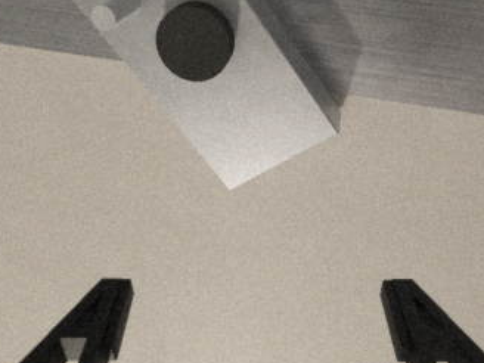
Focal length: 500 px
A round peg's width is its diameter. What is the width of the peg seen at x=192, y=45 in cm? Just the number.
2.5
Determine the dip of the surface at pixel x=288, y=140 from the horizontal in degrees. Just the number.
0
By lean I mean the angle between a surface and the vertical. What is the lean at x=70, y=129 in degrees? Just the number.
90
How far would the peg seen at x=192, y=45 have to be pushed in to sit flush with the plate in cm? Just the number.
0.7
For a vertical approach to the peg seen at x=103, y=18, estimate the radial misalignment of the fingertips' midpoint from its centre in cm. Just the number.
7.7
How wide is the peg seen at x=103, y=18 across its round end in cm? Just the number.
0.7
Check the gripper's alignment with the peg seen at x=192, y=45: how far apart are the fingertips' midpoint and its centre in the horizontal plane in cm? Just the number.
5.4
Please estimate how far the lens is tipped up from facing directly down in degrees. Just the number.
35
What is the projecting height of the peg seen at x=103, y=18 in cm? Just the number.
2.0
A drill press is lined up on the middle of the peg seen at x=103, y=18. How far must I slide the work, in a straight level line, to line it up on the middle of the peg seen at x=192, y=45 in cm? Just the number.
2.5
